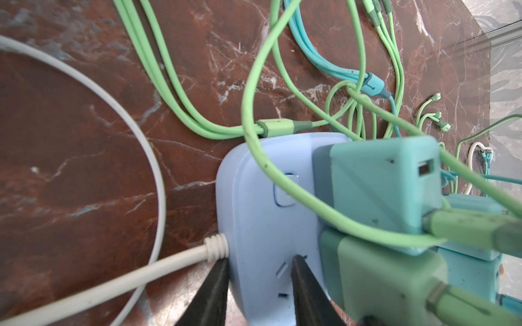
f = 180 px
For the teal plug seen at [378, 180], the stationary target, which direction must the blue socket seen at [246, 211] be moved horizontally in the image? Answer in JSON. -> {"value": "right"}
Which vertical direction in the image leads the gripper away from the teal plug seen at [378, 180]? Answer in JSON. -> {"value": "down"}
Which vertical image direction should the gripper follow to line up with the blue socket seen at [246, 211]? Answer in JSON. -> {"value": "up"}
